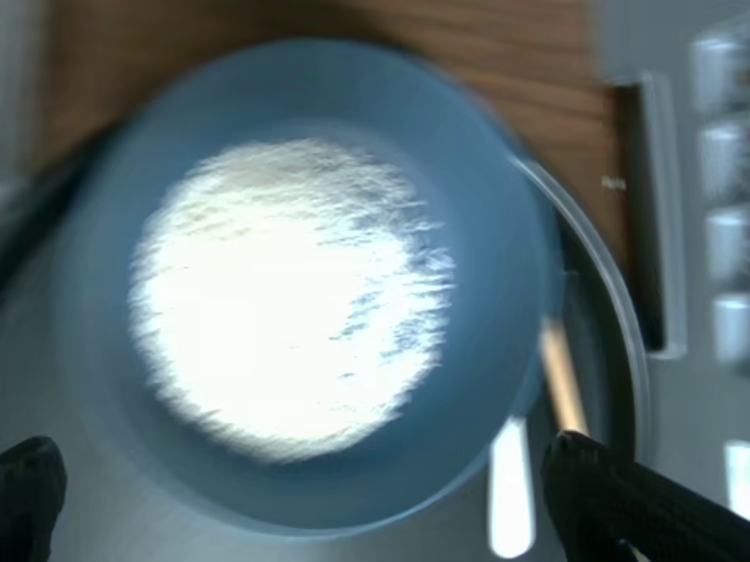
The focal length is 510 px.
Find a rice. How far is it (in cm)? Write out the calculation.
Location: (294, 314)
Opposite edges: (266, 461), (312, 140)
Size in the image = sqrt((312 - 266)**2 + (461 - 140)**2) = 324 px
True size ~ 15.5 cm
Distance = focal length * true size / size in the image = 510 * 15.5 / 324 = 24.4 cm
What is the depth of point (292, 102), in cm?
23.1
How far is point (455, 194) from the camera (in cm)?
24.1
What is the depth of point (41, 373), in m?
0.227
